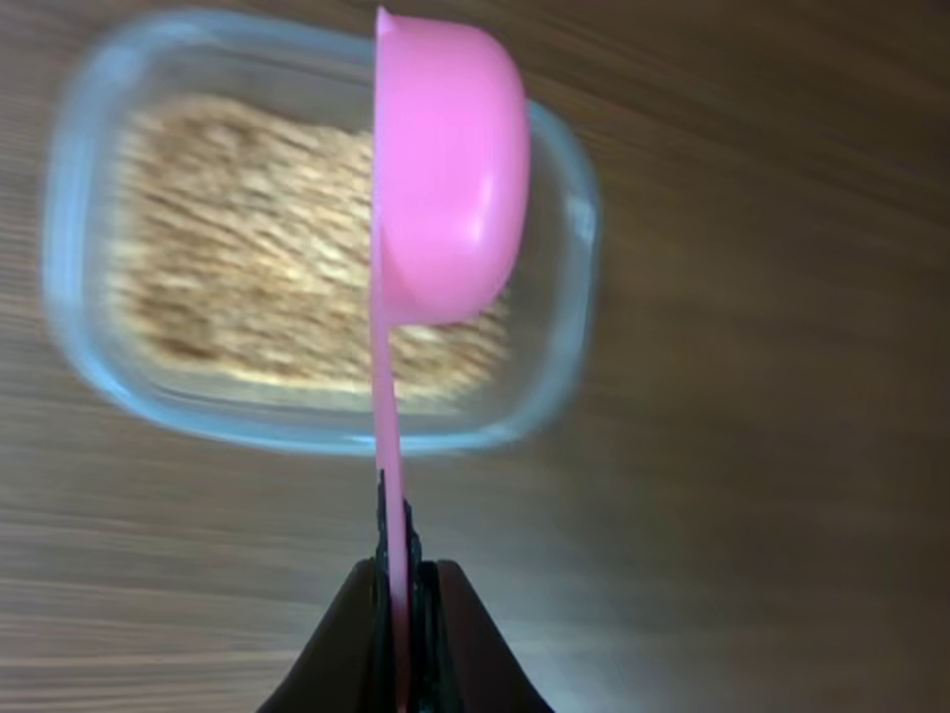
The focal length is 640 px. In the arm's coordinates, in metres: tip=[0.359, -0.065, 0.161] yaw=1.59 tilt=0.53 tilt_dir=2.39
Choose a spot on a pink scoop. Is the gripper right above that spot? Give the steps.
Pink scoop: pixel (452, 129)
Going straight down, the gripper lands at: (279, 454)
Error right in the image: about 0.014 m
Error up in the image: about 0.073 m
Image right, in the arm's axes = (cos(yaw), sin(yaw)) = (cos(1.59), sin(1.59)) = (-0.019, 1.000)
Image up, in the arm's axes = (-sin(yaw), cos(yaw)) = (-1.000, -0.019)
Move = error right * image right + error up * image up = 0.014 * (-0.019, 1.000) + 0.073 * (-1.000, -0.019) = (-0.073, 0.013) m
New position = tip + move = (0.359, -0.065) + (-0.073, 0.013) = (0.286, -0.052) m
Distance to move = sqrt((-0.073)^2 + 0.013^2) = 0.074 m
Lined up (within 0.02 m)? 0.074 >= 0.02, so no
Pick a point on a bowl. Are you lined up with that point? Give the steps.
Bowl: pixel (282, 66)
Going straight down, the gripper lands at: (279, 454)
Error right in the image: about 0.003 m
Error up in the image: about 0.114 m
Image right, in the arm's axes = (cos(yaw), sin(yaw)) = (cos(1.59), sin(1.59)) = (-0.019, 1.000)
Image up, in the arm's axes = (-sin(yaw), cos(yaw)) = (-1.000, -0.019)
Move = error right * image right + error up * image up = 0.003 * (-0.019, 1.000) + 0.114 * (-1.000, -0.019) = (-0.114, 0.001) m
New position = tip + move = (0.359, -0.065) + (-0.114, 0.001) = (0.245, -0.064) m
Distance to move = sqrt((-0.114)^2 + 0.001^2) = 0.114 m
Lined up (within 0.02 m)? 0.114 >= 0.02, so no
